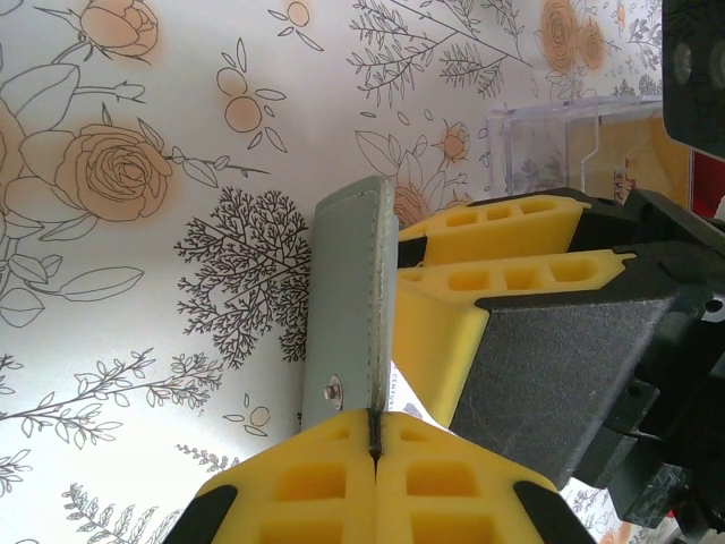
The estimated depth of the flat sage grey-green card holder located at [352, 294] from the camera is 0.10 m.
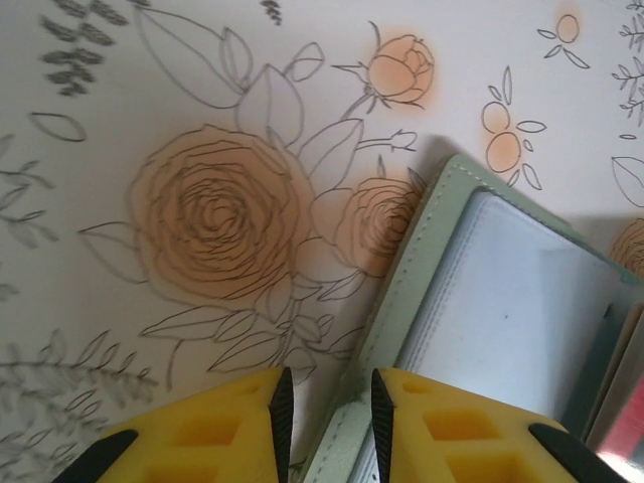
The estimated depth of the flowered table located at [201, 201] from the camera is 0.09 m.
